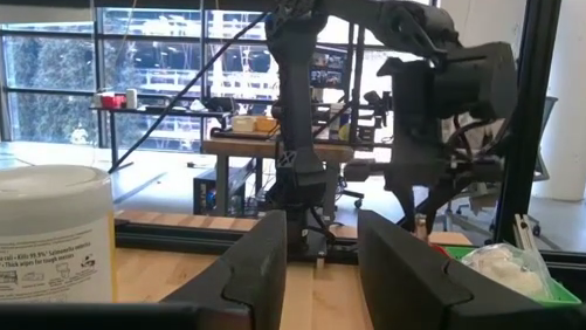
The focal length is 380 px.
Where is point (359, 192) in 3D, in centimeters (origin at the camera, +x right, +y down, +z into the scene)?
(64.0, 26.3, 365.2)

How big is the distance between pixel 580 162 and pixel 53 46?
6041mm

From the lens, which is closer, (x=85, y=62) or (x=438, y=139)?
(x=438, y=139)

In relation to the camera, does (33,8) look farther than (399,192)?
Yes

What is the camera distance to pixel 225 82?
4.35 meters

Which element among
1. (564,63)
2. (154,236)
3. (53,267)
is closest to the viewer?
(53,267)

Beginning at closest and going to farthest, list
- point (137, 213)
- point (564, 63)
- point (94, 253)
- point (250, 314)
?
point (250, 314) < point (94, 253) < point (137, 213) < point (564, 63)

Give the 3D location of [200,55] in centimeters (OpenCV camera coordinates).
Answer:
(-109.0, -129.1, 444.6)

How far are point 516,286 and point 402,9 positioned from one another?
36.2cm

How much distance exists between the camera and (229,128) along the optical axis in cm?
234.5

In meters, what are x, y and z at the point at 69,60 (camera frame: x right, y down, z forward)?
(-2.730, -1.280, 4.574)

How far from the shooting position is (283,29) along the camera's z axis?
23.18 inches

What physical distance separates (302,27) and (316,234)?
36.0cm

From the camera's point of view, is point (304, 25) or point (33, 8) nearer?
point (304, 25)

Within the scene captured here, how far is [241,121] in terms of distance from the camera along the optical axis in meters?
2.27

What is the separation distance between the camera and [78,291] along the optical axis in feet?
0.94

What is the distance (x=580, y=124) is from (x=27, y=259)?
15.194ft

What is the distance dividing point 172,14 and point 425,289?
16.075 ft

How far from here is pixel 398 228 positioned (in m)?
0.09

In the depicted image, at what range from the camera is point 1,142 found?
15.556 ft

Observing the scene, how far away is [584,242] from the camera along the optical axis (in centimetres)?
287.3

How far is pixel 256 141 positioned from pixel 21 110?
167.41 inches

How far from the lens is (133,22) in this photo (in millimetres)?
4454
